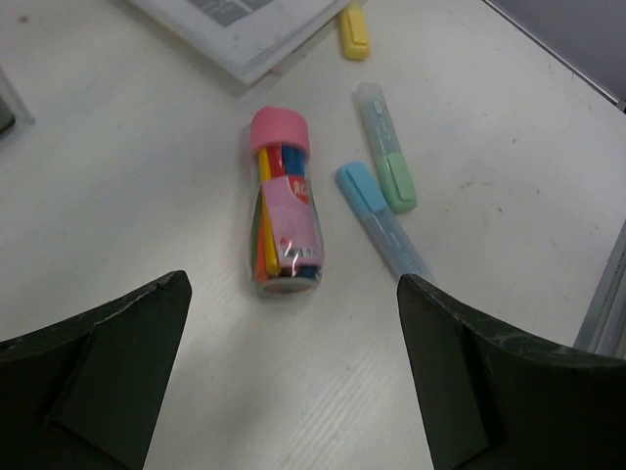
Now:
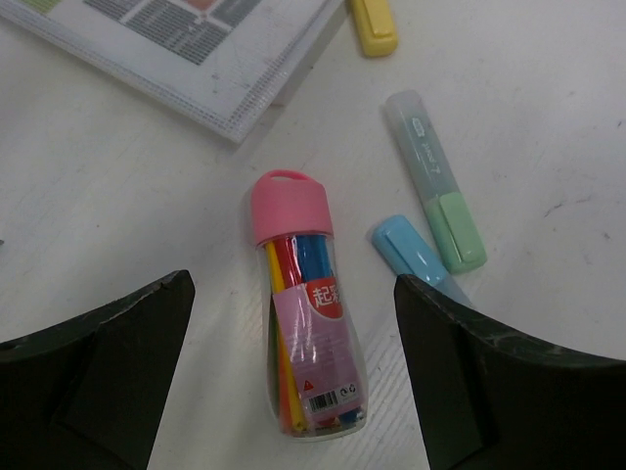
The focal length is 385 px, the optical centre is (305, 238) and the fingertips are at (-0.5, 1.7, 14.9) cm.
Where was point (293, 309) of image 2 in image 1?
[277, 191]
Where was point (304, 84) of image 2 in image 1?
[298, 64]
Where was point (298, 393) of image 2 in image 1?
[275, 243]
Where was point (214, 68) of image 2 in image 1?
[236, 32]
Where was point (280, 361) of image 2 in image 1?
[261, 225]
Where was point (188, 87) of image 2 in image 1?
[214, 39]
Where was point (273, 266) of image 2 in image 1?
[263, 165]
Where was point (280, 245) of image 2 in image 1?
[271, 150]
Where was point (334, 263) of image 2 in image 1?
[308, 176]
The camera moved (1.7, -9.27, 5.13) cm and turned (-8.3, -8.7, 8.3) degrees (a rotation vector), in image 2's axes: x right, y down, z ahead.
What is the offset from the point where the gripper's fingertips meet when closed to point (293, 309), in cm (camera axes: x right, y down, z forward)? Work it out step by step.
Match in image 1: (277, 191)
Lens distortion: small
Without the rotation = (277, 191) rotated by (8.3, 8.7, -8.3) degrees = (325, 134)
Disparity in y = 134 − 309 = -175 px
Pixels from centre = 134 − 238 = -104 px
Depth = (focal length × move down − pixels from centre × move ahead) / disparity = (385 × (-9.27) − (-104) × 5.13) / (-175) = (-3568.95 − (-533.52)) / (-175) = -3035.43 / (-175) = 17.3 cm
Right of the camera = (x − centre x) × depth / focal length = (293 − 305) × 17.3 / 385 = -0.5 cm
Down from the camera = (y − centre y) × depth / focal length = (309 − 238) × 17.3 / 385 = 3.2 cm
Offset = (right, down, depth) − fingertips = (-0.5, 3.2, 17.3) − (-0.5, 1.7, 14.9) = (0.0, 1.5, 2.4) cm
If I closed now, would that point be between the fingertips? no
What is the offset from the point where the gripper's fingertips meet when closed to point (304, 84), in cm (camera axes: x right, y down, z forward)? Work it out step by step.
Match in image 1: (298, 64)
Lens distortion: small
Without the rotation = (298, 64) rotated by (8.3, 8.7, -8.3) degrees = (327, -10)
Disparity in y = -10 − 84 = -94 px
Pixels from centre = -10 − 238 = -248 px
Depth = (focal length × move down − pixels from centre × move ahead) / disparity = (385 × (-9.27) − (-248) × 5.13) / (-94) = (-3568.95 − (-1272.24)) / (-94) = -2296.71 / (-94) = 24.4 cm
Right of the camera = (x − centre x) × depth / focal length = (304 − 305) × 24.4 / 385 = -0.1 cm
Down from the camera = (y − centre y) × depth / focal length = (84 − 238) × 24.4 / 385 = -9.8 cm
Offset = (right, down, depth) − fingertips = (-0.1, -9.8, 24.4) − (-0.5, 1.7, 14.9) = (0.4, -11.5, 9.5) cm
If I closed now, would that point be between the fingertips? no
